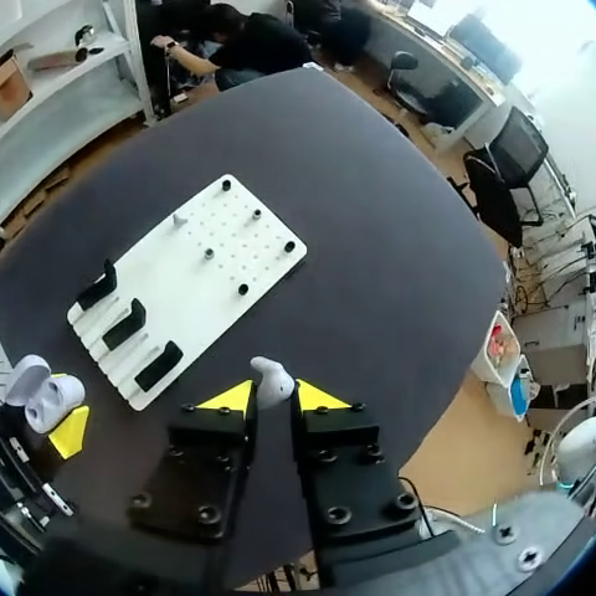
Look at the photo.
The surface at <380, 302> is 0.0 centimetres above the table.
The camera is 31.2 centimetres above the table.
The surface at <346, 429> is 23.9 centimetres above the table.
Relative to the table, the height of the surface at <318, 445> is 23.6 centimetres.
